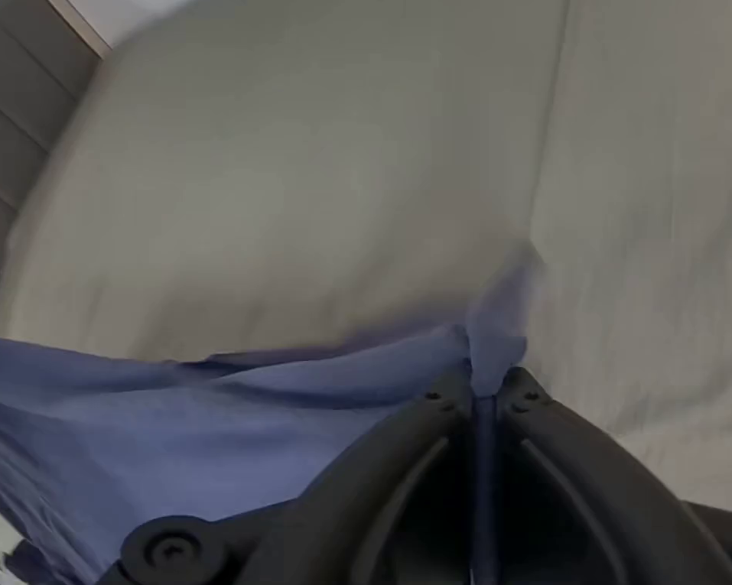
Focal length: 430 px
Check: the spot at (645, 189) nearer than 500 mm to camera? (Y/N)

Y

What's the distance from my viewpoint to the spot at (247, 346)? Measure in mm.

380 mm

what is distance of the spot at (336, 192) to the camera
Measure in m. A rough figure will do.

0.39 m

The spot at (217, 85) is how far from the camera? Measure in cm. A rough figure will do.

56 cm

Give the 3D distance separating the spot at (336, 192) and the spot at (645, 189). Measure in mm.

262 mm

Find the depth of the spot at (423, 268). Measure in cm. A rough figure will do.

33 cm

